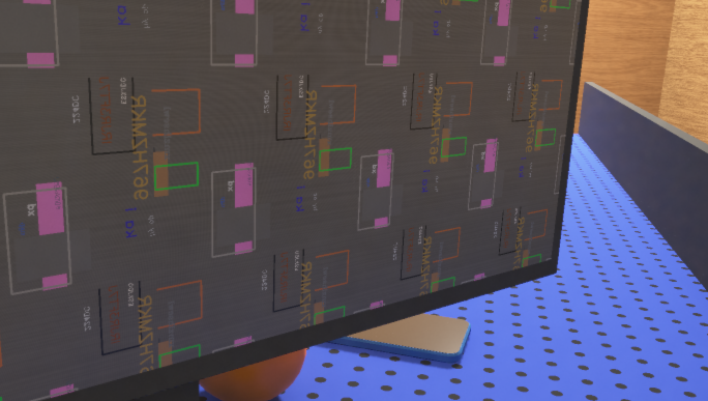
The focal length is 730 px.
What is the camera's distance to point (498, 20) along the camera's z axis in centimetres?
39.1

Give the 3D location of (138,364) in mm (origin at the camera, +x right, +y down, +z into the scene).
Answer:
(-88, 67, 297)

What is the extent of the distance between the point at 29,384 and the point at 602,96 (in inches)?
58.27

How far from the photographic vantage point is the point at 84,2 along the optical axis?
25.4 cm

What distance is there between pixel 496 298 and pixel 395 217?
0.38 m

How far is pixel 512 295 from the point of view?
73.2cm

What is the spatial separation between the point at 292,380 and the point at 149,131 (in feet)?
0.87

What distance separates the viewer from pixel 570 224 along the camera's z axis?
1.01m

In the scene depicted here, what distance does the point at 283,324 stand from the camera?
341mm

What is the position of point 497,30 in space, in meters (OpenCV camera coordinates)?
(0.077, -0.091, 0.392)

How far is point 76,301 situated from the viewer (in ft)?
0.90

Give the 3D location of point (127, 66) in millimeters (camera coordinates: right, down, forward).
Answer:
(-83, -49, 268)

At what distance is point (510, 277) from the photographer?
1.471 ft

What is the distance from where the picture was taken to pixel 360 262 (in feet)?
1.20

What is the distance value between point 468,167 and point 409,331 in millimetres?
252

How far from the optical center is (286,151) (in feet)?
1.05
